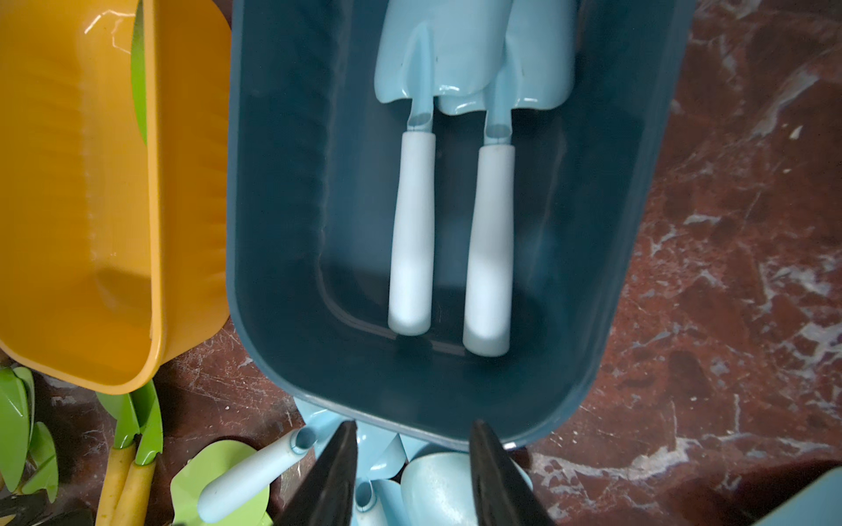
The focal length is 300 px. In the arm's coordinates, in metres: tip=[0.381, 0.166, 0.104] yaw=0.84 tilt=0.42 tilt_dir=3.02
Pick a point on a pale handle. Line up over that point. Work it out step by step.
Pale handle: pixel (483, 335)
Spot straight below the gripper: (451, 333)
Error right in the image ≈ 0.020 m
Error up in the image ≈ 0.008 m
Image right, in the arm's axes = (cos(yaw), sin(yaw)) = (cos(0.84), sin(0.84)) = (0.667, 0.745)
Image up, in the arm's axes = (-sin(yaw), cos(yaw)) = (-0.745, 0.667)
Move = error right × image right + error up × image up = 0.020 × (0.667, 0.745) + 0.008 × (-0.745, 0.667) = (0.007, 0.020) m
New position = tip + move = (0.381, 0.166) + (0.007, 0.020) = (0.388, 0.186) m
Distance to move = √(0.007² + 0.020²) = 0.021 m
Lined up to begin with (within 0.02 m)? 0.021 ≥ 0.02, so no
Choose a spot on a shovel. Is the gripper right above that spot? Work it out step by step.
Shovel: pixel (533, 81)
Spot straight below the gripper: (451, 333)
Error right in the image ≈ 0.038 m
Error up in the image ≈ 0.124 m
Image right, in the arm's axes = (cos(yaw), sin(yaw)) = (cos(0.84), sin(0.84)) = (0.667, 0.745)
Image up, in the arm's axes = (-sin(yaw), cos(yaw)) = (-0.745, 0.667)
Move = error right × image right + error up × image up = 0.038 × (0.667, 0.745) + 0.124 × (-0.745, 0.667) = (-0.067, 0.111) m
New position = tip + move = (0.381, 0.166) + (-0.067, 0.111) = (0.314, 0.277) m
Distance to move = √((-0.067)² + 0.111²) = 0.130 m
Lined up (within 0.02 m)? 0.130 ≥ 0.02, so no
